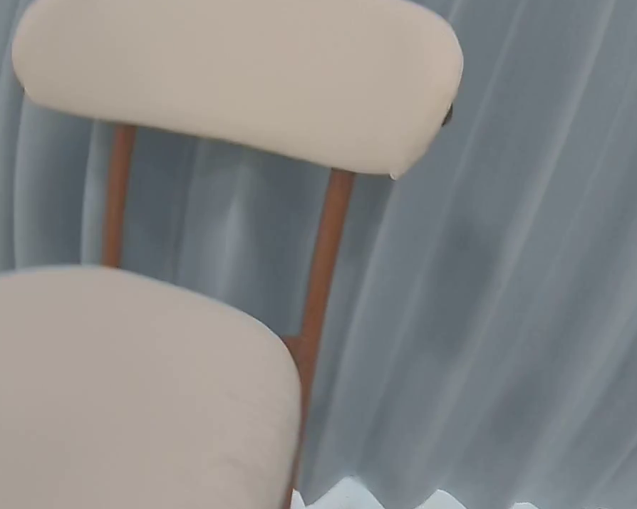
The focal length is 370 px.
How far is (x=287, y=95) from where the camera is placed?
13.96 inches

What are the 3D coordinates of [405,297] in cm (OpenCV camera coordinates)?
(13.2, 6.5, 55.8)

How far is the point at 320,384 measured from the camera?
0.545 metres

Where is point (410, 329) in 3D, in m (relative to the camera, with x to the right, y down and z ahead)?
(0.146, 0.118, 0.573)

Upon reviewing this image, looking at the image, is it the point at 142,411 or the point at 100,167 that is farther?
the point at 100,167

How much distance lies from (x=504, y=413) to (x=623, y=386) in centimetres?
26.0

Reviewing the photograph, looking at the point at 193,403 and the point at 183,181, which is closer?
the point at 193,403

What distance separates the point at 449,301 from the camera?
526mm

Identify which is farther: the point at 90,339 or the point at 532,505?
the point at 532,505

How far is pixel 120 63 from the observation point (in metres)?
0.399

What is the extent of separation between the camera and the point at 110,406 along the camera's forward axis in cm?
23.3

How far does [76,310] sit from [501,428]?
0.709 meters

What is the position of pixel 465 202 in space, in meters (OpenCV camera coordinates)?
(0.205, -0.081, 0.506)

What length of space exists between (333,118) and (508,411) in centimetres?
60.5

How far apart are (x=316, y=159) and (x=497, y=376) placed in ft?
1.521

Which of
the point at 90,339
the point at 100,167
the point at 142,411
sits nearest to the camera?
the point at 142,411

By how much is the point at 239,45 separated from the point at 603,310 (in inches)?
25.05

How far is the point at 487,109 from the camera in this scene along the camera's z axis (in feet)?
1.568

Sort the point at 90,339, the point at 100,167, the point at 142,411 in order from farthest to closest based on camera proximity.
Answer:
the point at 100,167 → the point at 90,339 → the point at 142,411

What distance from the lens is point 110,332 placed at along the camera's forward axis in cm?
31.6

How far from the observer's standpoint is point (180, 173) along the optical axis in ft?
1.865

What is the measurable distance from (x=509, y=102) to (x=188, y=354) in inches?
19.59

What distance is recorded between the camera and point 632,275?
0.457 metres
